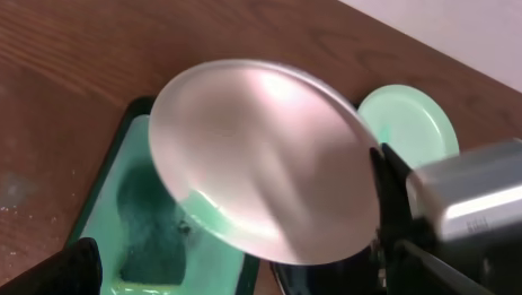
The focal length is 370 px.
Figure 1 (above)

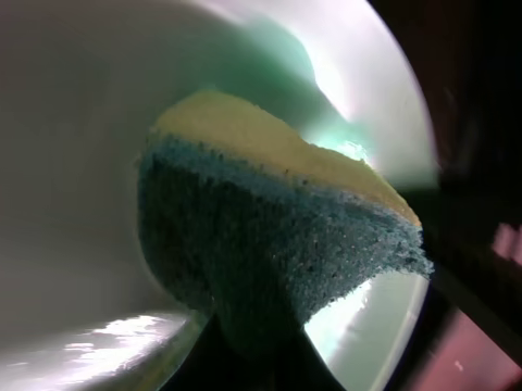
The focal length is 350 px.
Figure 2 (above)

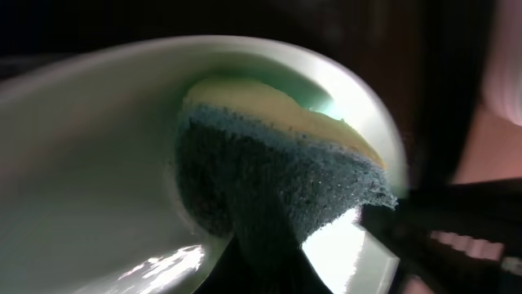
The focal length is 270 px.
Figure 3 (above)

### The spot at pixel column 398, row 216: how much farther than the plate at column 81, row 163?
approximately 3.5 centimetres

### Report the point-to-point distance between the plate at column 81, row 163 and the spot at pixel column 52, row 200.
approximately 1.8 centimetres

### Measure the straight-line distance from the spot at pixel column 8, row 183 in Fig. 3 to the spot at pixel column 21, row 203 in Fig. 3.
approximately 0.9 centimetres

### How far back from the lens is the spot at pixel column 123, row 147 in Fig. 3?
approximately 10.6 centimetres

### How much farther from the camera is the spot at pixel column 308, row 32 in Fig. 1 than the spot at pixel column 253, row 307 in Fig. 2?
50.9 centimetres

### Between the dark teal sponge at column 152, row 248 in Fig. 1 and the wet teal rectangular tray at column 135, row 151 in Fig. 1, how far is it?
approximately 10.6 centimetres

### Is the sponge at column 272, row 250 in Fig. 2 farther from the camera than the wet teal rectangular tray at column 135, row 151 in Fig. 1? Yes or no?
no

